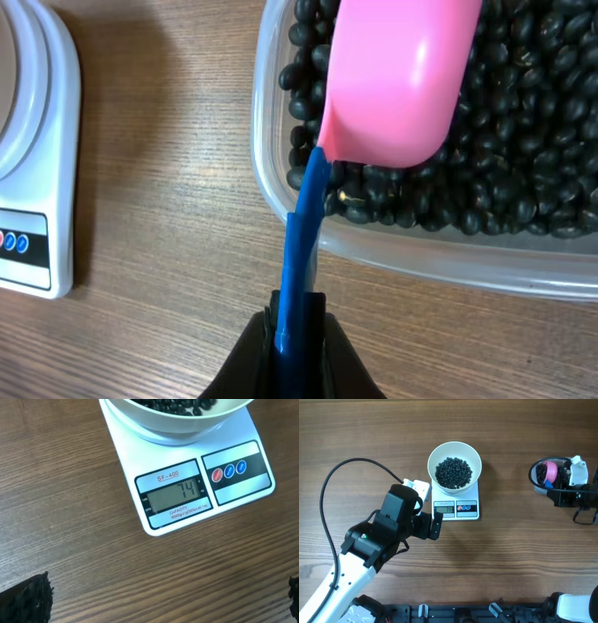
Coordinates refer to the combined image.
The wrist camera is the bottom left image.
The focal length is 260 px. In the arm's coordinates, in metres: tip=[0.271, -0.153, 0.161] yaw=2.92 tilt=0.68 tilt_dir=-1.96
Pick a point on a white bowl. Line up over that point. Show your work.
White bowl: pixel (177, 422)
Spot straight below the gripper: (153, 568)
Error right in the image ≈ 0.011 m
Error up in the image ≈ 0.110 m
Image right, in the arm's axes = (cos(yaw), sin(yaw)) = (cos(2.92), sin(2.92)) = (-0.976, 0.220)
Image up, in the arm's axes = (-sin(yaw), cos(yaw)) = (-0.220, -0.976)
Move = error right × image right + error up × image up = 0.011 × (-0.976, 0.220) + 0.110 × (-0.220, -0.976) = (-0.035, -0.105) m
Target = tip + move = (0.271, -0.153) + (-0.035, -0.105) = (0.236, -0.258) m
Distance to move = √((-0.035)² + (-0.105)²) = 0.111 m
Already lined up (within 0.02 m)? 0.111 ≥ 0.02, so no
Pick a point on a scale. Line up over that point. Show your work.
Scale: pixel (162, 525)
Spot straight below the gripper: (153, 568)
Error right in the image ≈ 0.007 m
Error up in the image ≈ 0.042 m
Image right, in the arm's axes = (cos(yaw), sin(yaw)) = (cos(2.92), sin(2.92)) = (-0.976, 0.220)
Image up, in the arm's axes = (-sin(yaw), cos(yaw)) = (-0.220, -0.976)
Move = error right × image right + error up × image up = 0.007 × (-0.976, 0.220) + 0.042 × (-0.220, -0.976) = (-0.016, -0.039) m
Target = tip + move = (0.271, -0.153) + (-0.016, -0.039) = (0.255, -0.192) m
Distance to move = √((-0.016)² + (-0.039)²) = 0.042 m
Already lined up (within 0.02 m)? 0.042 ≥ 0.02, so no
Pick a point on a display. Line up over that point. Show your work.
Display: pixel (175, 496)
Spot straight below the gripper: (153, 568)
Error right in the image ≈ 0.020 m
Error up in the image ≈ 0.071 m
Image right, in the arm's axes = (cos(yaw), sin(yaw)) = (cos(2.92), sin(2.92)) = (-0.976, 0.220)
Image up, in the arm's axes = (-sin(yaw), cos(yaw)) = (-0.220, -0.976)
Move = error right × image right + error up × image up = 0.020 × (-0.976, 0.220) + 0.071 × (-0.220, -0.976) = (-0.035, -0.065) m
Target = tip + move = (0.271, -0.153) + (-0.035, -0.065) = (0.236, -0.218) m
Distance to move = √((-0.035)² + (-0.065)²) = 0.074 m
Already lined up (within 0.02 m)? 0.074 ≥ 0.02, so no
